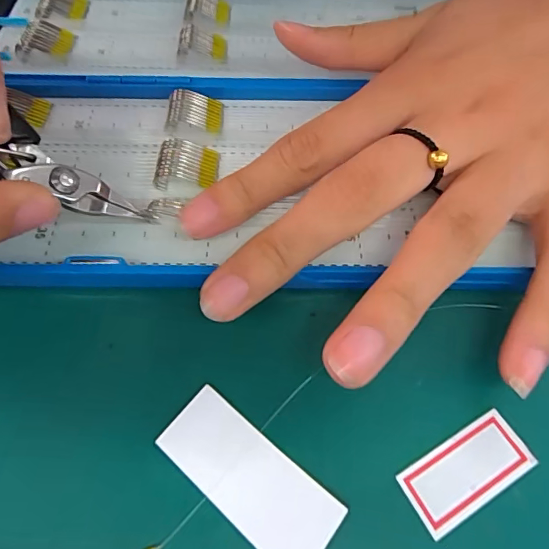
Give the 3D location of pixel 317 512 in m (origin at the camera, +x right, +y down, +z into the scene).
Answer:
(0.010, 0.055, 0.121)

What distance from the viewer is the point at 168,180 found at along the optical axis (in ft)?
0.53

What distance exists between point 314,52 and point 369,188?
0.241 ft

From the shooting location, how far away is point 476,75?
0.472 feet

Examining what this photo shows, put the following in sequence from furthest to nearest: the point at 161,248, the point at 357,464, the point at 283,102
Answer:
the point at 283,102 → the point at 161,248 → the point at 357,464

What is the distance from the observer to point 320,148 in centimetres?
14.6

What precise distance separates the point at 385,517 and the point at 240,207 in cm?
9.0

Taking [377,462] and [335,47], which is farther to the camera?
[335,47]

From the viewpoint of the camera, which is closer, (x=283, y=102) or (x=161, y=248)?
(x=161, y=248)

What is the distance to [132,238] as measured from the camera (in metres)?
0.15

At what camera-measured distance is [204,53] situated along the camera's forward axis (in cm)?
19.5

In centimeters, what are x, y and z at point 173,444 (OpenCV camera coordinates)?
(-2.6, 4.2, 12.7)

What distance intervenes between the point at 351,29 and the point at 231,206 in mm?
84

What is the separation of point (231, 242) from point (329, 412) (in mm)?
59

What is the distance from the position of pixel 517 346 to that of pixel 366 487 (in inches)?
2.03

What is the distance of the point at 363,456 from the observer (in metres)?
0.13

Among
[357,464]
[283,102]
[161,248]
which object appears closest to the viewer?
[357,464]

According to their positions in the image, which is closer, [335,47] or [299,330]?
[299,330]

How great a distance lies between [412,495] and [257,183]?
3.70 inches

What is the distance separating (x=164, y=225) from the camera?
0.15 meters

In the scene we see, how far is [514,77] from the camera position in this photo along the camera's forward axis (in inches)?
5.64

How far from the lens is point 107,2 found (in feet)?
0.70

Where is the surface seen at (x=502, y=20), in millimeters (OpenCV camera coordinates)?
(79, -88, 151)
